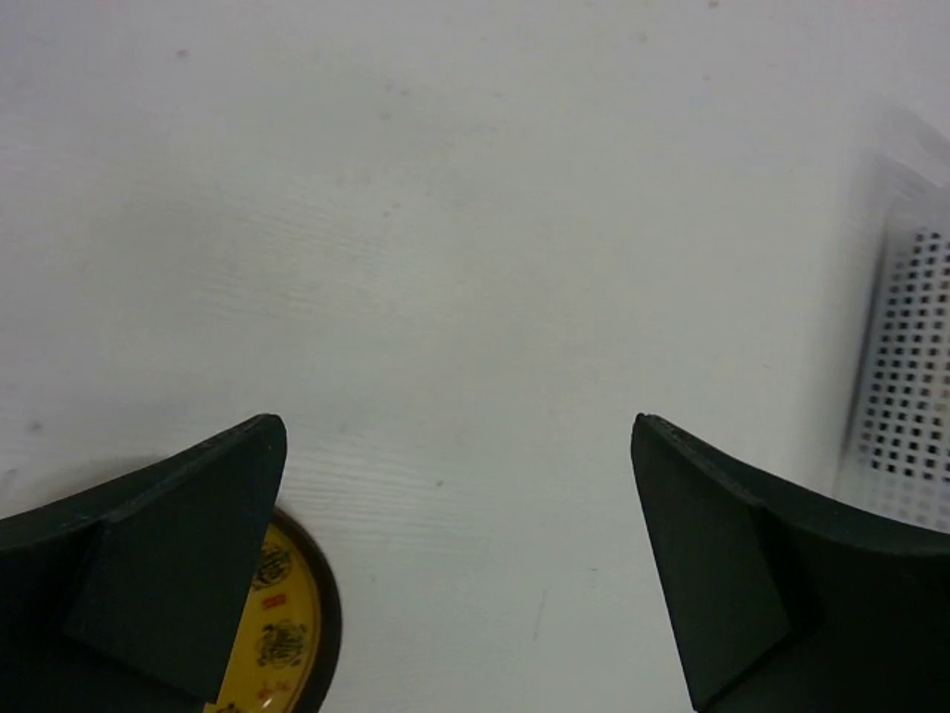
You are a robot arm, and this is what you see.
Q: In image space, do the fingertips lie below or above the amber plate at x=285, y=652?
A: above
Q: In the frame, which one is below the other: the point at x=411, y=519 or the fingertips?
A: the point at x=411, y=519
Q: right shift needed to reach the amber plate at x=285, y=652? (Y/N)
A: N
